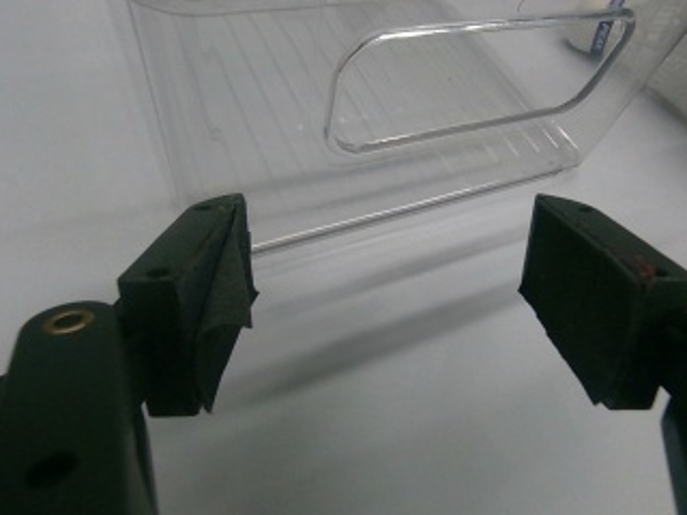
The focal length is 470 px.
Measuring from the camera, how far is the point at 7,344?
0.392 feet

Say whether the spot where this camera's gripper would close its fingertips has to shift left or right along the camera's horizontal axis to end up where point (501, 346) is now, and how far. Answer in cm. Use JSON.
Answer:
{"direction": "right", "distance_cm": 3.8}

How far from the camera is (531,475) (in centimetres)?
12.1

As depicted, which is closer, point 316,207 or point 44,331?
point 44,331

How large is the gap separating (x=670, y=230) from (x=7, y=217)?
0.23 m

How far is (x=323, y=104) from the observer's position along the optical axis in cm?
18.3

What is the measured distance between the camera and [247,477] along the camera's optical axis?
0.367 ft

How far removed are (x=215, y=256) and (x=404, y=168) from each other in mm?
102

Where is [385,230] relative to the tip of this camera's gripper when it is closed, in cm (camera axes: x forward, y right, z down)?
(4.8, 0.4, -0.4)

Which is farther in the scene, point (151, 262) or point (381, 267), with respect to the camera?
point (381, 267)

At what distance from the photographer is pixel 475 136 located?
0.611ft

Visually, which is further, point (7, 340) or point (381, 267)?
point (381, 267)

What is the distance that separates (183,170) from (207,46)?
0.07m

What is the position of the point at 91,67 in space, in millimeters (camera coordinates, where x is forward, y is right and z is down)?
(175, -92, -70)

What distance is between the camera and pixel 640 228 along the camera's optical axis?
0.17 m

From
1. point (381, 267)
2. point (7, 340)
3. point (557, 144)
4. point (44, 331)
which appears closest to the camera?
point (44, 331)

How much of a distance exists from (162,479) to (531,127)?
0.18 meters

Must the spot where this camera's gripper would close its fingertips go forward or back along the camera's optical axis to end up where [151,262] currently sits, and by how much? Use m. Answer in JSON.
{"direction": "back", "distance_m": 0.032}

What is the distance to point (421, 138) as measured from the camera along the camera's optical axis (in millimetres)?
180

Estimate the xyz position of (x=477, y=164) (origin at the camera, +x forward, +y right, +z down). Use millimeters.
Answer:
(178, 52, -36)

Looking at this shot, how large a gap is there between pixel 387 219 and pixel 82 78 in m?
0.12

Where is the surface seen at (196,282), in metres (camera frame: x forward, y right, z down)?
(0.077, -0.024, 0.004)

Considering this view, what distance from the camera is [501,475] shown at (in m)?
0.12

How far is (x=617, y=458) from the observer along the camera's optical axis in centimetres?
12.6

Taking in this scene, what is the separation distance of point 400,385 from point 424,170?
0.08m

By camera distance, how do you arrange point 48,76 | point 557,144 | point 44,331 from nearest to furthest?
point 44,331
point 48,76
point 557,144

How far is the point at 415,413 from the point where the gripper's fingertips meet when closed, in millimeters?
51
